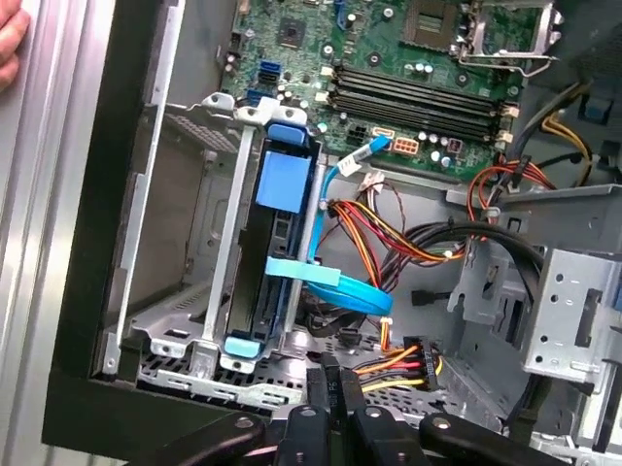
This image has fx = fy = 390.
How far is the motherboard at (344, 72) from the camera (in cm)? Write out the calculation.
Physical size ~ 24.5 cm
Edge pixels: (226, 55), (518, 97)
Apparent size = sqrt((518 - 226)**2 + (97 - 55)**2) = 295 px
Depth = focal length * physical size / apparent size = 390 * 24.5 / 295 = 32.4 cm
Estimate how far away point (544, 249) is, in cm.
24.2
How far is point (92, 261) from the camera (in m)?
0.171
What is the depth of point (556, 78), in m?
0.310
